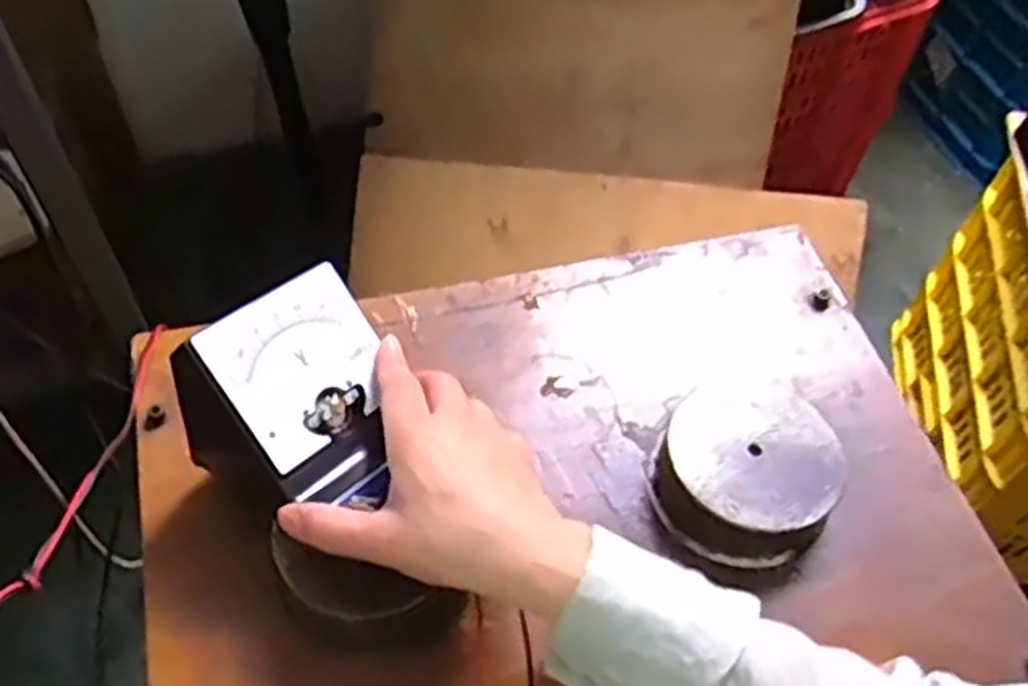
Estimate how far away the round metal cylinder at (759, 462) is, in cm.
49.8
